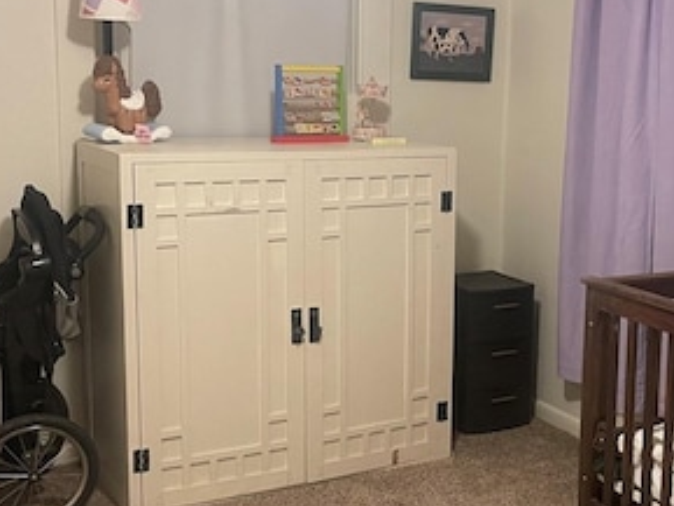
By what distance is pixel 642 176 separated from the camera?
353cm

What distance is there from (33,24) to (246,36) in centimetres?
69

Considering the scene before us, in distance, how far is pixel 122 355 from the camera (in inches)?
132

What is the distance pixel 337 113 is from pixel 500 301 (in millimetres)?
914

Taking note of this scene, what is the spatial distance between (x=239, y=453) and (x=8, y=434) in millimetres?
672

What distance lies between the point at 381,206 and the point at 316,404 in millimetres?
671

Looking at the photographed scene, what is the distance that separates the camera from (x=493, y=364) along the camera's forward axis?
403 cm

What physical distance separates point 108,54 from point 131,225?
2.44ft

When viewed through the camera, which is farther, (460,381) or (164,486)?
(460,381)

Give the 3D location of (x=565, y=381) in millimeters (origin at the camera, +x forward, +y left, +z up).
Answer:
(4024, -843, -475)

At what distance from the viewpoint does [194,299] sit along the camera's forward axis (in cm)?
336

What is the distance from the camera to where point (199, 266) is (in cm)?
335

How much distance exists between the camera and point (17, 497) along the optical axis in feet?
11.3

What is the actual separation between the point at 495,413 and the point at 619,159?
1090 millimetres

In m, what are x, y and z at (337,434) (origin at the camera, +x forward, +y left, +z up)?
(3.65, 0.00, -0.60)

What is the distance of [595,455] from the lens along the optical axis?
9.39 ft

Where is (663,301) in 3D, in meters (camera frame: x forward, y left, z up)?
(2.58, -0.78, -0.12)

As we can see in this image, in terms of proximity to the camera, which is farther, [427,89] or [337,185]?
[427,89]

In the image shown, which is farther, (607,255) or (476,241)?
(476,241)

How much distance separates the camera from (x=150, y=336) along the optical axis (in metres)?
3.32

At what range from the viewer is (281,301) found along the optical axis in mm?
3483
